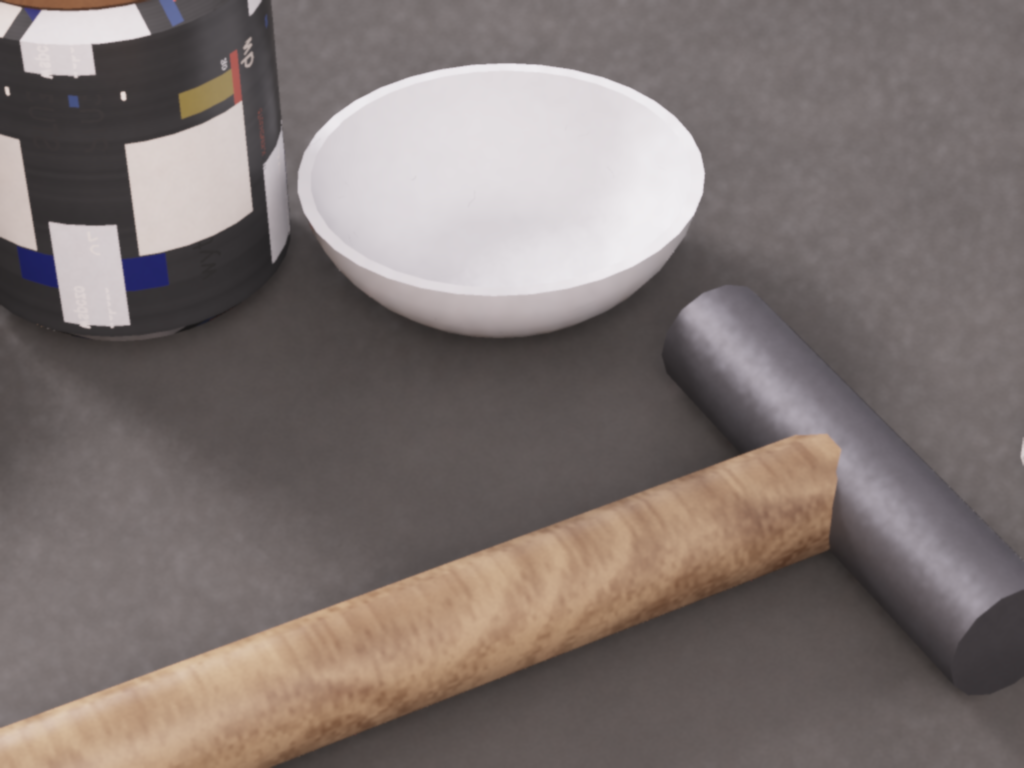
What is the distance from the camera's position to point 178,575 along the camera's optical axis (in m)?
0.54

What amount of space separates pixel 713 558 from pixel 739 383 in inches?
2.00

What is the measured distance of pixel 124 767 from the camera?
475 mm

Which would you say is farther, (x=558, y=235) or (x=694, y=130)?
(x=694, y=130)

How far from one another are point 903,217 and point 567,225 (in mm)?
83

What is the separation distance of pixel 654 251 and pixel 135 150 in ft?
0.38

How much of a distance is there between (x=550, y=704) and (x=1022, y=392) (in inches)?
5.63

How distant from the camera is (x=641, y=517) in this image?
0.52 metres

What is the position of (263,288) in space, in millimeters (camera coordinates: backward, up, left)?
(-620, 23, 59)

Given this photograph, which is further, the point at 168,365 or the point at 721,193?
the point at 721,193

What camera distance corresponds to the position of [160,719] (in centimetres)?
47.9

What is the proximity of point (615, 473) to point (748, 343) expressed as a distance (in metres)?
0.04

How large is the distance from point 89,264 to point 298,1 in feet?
0.54

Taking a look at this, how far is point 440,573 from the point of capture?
0.51 metres

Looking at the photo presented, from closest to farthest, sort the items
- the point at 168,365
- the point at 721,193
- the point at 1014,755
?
1. the point at 1014,755
2. the point at 168,365
3. the point at 721,193

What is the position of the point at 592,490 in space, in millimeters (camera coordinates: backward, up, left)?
(-562, -23, -17)

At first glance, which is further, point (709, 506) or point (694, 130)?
point (694, 130)

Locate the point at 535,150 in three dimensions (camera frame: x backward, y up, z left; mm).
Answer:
(-641, 57, -6)

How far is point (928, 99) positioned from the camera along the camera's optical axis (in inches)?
26.73

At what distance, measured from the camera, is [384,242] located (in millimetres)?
623

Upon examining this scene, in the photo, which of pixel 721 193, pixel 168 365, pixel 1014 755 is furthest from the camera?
pixel 721 193

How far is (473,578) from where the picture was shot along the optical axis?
19.86 inches

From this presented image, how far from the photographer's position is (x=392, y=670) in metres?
0.49
